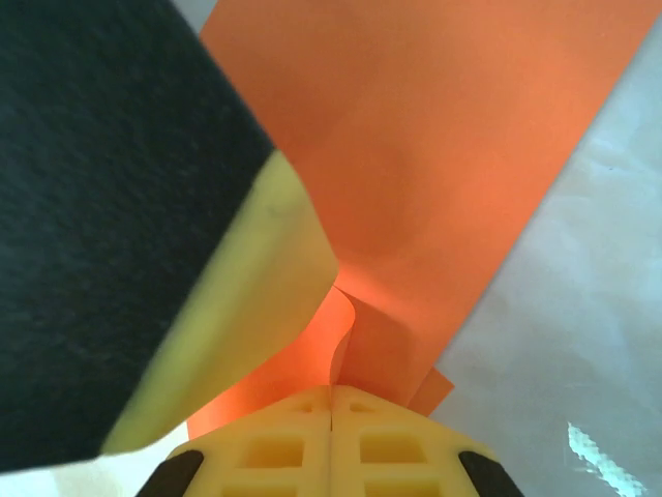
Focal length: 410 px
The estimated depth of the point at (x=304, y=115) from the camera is 4 inches.
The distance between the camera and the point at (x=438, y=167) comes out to 4 inches.
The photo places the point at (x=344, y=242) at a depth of 4 inches.
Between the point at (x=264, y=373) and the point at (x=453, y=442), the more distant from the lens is the point at (x=264, y=373).
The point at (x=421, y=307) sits 4 inches from the camera.
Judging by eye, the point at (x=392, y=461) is 3 inches from the camera.
